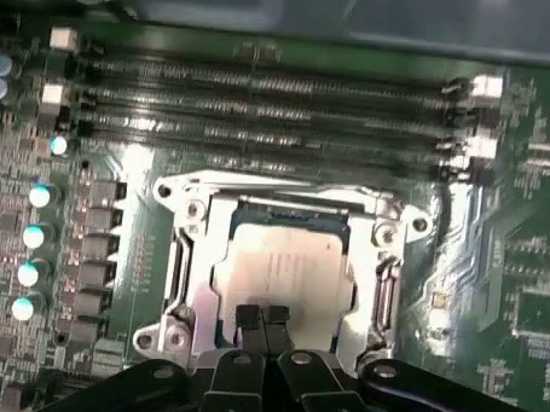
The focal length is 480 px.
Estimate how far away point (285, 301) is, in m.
0.166
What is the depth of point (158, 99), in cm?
18.1
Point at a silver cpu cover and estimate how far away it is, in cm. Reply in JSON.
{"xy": [310, 248], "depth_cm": 16.8}
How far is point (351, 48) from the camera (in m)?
0.178
